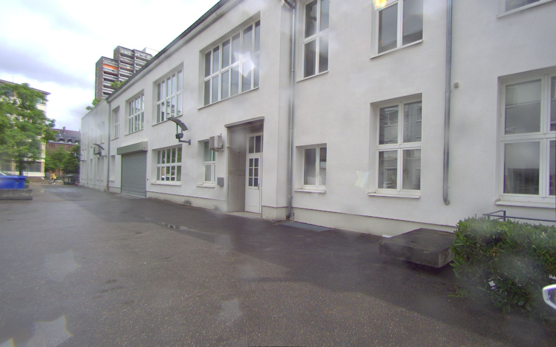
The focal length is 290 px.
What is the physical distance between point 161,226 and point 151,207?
5.22 metres

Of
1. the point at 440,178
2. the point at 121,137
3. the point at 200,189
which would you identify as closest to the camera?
the point at 440,178

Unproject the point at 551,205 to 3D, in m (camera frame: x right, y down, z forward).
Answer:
(4.78, 0.50, 5.02)

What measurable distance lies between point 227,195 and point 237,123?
2901 millimetres

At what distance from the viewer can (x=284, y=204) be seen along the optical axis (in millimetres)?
9940

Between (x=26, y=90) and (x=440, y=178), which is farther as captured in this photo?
(x=26, y=90)

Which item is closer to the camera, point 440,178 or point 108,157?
point 440,178

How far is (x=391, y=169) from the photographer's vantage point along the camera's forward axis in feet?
30.4

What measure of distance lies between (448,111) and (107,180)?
1140 inches

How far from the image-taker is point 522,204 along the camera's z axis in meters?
5.34

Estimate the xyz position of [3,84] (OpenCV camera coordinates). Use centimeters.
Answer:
(-4056, -1292, 4175)

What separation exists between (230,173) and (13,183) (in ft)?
51.7

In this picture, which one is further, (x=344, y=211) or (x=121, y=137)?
(x=121, y=137)

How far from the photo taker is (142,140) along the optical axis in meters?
19.5

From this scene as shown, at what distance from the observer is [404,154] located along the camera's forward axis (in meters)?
7.38

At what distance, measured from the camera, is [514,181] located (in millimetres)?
8007

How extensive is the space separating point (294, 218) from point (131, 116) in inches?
730

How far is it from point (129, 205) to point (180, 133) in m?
4.11

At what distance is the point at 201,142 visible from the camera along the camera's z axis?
1410 centimetres

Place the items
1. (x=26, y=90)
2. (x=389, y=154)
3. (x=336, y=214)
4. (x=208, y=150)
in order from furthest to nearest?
(x=26, y=90), (x=208, y=150), (x=336, y=214), (x=389, y=154)

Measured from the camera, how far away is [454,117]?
20.3 feet

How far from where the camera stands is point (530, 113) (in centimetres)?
688

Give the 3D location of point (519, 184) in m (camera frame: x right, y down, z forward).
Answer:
(6.68, 0.25, 7.95)
